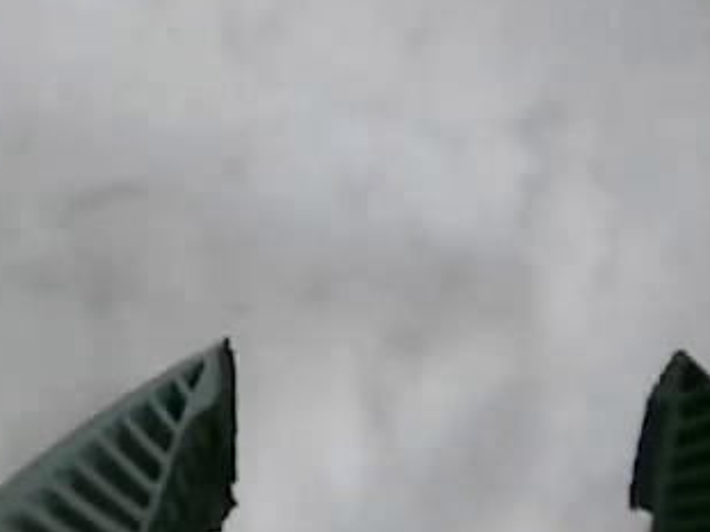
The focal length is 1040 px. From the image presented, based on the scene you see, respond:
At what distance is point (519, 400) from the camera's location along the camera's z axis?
137 millimetres

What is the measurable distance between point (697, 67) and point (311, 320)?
57 millimetres

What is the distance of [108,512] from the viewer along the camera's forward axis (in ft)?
0.309

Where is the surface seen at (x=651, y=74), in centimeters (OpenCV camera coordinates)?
(3.6, -2.4, 13.0)

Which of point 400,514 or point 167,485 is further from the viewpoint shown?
point 400,514

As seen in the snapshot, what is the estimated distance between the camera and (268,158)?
5.18 inches

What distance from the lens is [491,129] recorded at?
5.16 inches

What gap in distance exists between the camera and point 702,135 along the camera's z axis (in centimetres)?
13.1

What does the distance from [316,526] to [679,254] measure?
58mm

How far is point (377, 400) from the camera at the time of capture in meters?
0.137

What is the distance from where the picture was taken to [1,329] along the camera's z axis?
136 mm

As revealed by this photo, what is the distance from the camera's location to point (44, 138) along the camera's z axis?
0.131 m

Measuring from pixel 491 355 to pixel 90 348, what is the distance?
0.171ft

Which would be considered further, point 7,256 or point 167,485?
point 7,256

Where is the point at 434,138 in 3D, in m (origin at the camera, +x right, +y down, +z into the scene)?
(0.010, -0.016, 0.131)

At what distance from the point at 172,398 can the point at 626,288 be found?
0.060 meters

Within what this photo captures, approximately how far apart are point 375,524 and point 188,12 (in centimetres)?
7.0

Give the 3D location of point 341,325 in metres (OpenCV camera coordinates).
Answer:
(-0.002, 0.008, 0.136)

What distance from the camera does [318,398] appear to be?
0.447 feet
